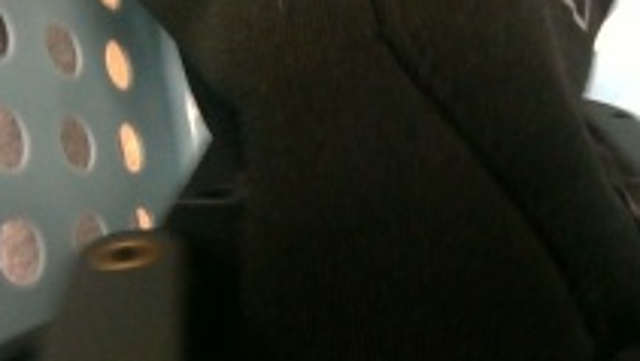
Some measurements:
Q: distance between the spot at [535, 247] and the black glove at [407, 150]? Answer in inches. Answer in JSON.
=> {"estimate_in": 0.7}
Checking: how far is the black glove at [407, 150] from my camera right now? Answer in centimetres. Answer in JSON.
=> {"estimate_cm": 6.9}
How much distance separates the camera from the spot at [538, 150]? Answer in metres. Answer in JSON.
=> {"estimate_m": 0.068}
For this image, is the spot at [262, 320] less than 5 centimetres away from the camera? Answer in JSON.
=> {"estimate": false}
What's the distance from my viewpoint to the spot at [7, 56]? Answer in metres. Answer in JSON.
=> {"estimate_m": 0.095}
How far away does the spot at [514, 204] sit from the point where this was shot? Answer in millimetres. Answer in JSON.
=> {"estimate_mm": 67}
